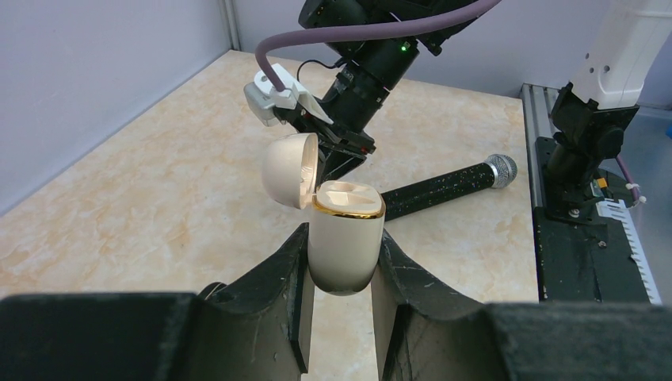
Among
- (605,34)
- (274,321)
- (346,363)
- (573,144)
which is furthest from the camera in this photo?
(573,144)

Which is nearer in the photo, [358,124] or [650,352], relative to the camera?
[650,352]

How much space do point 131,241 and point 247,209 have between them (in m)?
0.152

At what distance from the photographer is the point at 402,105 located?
2.283 feet

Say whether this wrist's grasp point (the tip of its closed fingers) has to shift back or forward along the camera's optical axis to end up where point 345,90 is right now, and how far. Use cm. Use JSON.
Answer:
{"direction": "forward", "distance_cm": 20.4}

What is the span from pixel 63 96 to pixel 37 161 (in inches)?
4.31

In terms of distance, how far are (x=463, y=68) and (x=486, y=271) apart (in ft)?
1.759

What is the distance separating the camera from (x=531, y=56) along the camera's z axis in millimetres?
727

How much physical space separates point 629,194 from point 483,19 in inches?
17.03

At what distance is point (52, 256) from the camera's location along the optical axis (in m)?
0.425

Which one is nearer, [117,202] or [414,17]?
[414,17]

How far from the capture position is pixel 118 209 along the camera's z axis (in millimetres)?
483

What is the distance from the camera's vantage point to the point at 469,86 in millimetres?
810

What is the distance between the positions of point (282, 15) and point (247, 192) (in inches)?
21.25

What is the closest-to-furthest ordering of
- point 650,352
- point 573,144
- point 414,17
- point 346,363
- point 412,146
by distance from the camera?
point 650,352
point 414,17
point 346,363
point 573,144
point 412,146

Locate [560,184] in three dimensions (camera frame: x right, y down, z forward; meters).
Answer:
(0.334, -0.009, 0.518)

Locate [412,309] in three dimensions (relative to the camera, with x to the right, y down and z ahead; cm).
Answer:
(1.3, 2.2, 6.3)

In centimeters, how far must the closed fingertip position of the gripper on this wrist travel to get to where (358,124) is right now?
23.9

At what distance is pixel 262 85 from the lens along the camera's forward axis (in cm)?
30.9

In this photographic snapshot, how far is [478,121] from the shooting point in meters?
0.663

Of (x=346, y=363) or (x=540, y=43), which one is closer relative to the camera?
(x=346, y=363)

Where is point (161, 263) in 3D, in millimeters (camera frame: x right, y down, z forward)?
(-224, 91, 422)

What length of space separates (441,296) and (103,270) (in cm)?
46.6

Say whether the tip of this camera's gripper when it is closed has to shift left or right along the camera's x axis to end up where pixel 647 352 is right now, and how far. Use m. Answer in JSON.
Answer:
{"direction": "right", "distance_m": 0.027}

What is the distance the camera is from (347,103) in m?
0.356

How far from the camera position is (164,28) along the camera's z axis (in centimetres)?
69.8

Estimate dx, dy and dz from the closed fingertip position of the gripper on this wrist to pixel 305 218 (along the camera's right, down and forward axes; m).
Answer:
(-0.050, 0.020, 0.329)
